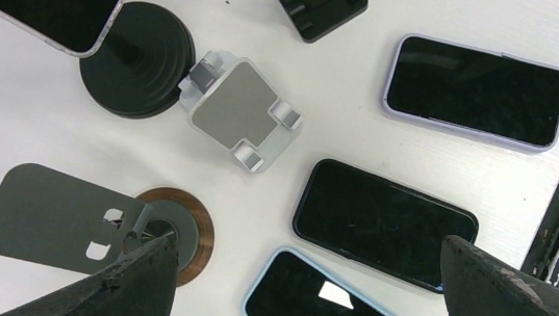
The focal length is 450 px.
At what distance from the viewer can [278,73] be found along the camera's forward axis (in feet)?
1.40

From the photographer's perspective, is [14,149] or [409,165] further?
[14,149]

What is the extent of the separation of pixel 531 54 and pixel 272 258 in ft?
0.95

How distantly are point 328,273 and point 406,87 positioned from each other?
177mm

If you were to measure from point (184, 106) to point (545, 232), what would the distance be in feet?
1.12

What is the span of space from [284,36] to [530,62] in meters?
0.22

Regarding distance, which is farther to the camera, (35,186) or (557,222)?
(557,222)

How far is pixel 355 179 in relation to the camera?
39.0 centimetres

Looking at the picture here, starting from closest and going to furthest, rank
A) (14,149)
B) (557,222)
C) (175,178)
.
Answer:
(557,222) < (175,178) < (14,149)

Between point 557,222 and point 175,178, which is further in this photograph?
point 175,178

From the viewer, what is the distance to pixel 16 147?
466 millimetres

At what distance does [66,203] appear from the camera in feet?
1.07

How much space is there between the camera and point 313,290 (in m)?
0.38

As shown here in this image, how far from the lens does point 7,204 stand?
30.6cm

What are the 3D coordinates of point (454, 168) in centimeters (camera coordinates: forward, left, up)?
(38.4, -15.3, -0.9)

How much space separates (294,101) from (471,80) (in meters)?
0.16

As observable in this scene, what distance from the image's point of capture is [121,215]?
36.7 centimetres

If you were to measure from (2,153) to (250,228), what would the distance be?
0.27 meters

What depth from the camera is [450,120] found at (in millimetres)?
382

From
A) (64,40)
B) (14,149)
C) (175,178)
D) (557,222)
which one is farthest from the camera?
(14,149)

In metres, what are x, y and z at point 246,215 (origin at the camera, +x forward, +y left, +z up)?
(0.413, 0.030, -0.053)

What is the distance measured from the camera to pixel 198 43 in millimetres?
446

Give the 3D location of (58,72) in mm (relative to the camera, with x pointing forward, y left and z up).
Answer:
(469, 218, 85)
